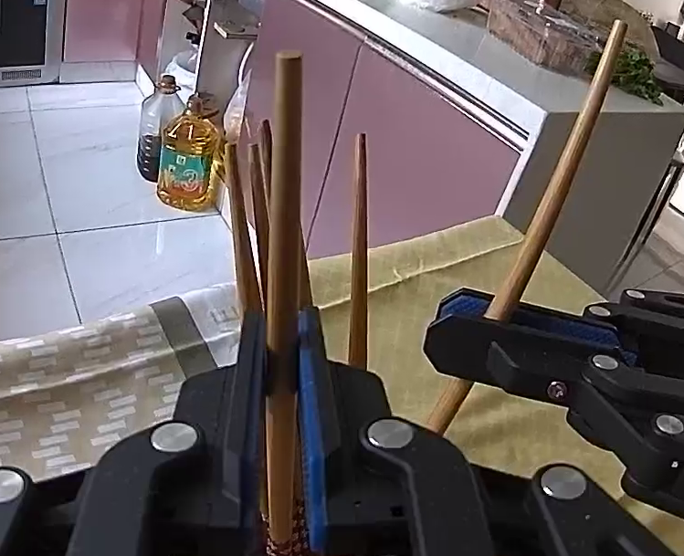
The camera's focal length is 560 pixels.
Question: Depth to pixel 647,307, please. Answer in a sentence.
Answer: In this image, the depth of pixel 647,307 is roughly 17 cm.

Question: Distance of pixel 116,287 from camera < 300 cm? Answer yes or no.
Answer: yes

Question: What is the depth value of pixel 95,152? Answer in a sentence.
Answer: Pixel 95,152 appears at a camera distance of 177 cm.

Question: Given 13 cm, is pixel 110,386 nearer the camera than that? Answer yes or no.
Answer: no

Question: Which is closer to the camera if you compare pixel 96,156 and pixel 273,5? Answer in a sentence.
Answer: Out of pixel 96,156 and pixel 273,5, closest to the camera is pixel 273,5.

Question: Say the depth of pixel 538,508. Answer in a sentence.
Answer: Pixel 538,508 appears at a camera distance of 7 cm.

